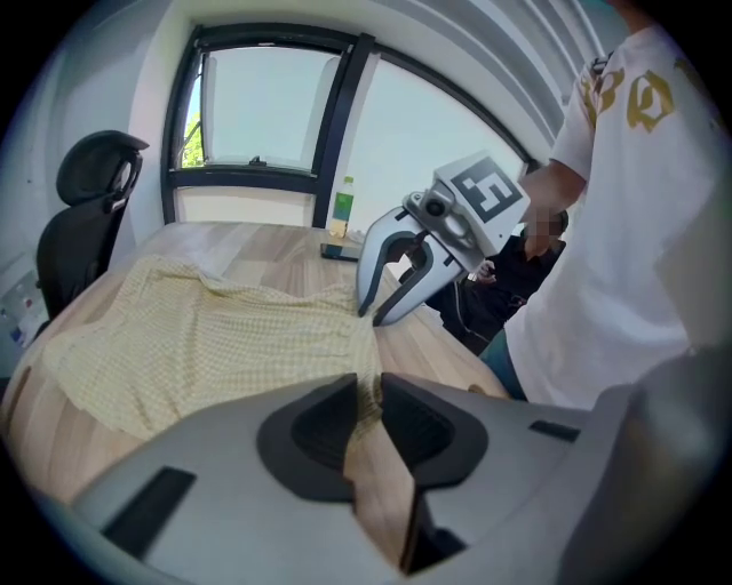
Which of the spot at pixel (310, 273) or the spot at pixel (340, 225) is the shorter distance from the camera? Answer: Going with the spot at pixel (310, 273).
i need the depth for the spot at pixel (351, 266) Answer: Looks like 0.398 metres.
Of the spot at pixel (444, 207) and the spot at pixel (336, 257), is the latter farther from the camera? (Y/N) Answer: Y.
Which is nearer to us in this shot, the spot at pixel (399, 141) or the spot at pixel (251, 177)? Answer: The nearer one is the spot at pixel (251, 177).
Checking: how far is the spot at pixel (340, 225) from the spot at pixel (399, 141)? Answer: Estimated: 0.728 metres.
